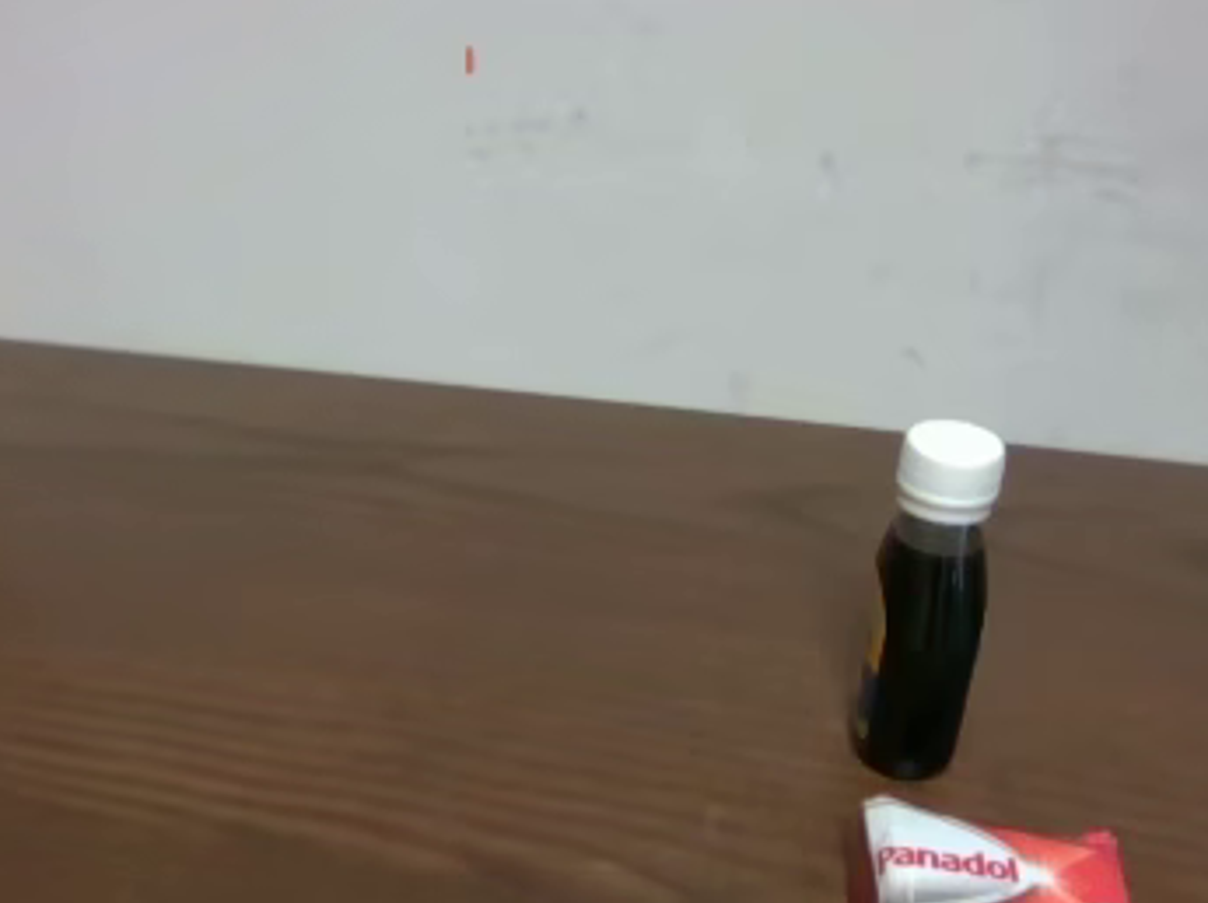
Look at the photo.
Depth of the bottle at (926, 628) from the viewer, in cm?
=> Close to 33.9 centimetres.
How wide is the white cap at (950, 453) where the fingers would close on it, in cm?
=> Around 2.7 centimetres, I'd say.
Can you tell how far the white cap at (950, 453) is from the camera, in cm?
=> The depth is 31.9 centimetres.
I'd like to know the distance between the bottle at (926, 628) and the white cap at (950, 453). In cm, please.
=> Straight line: 5.3 centimetres.
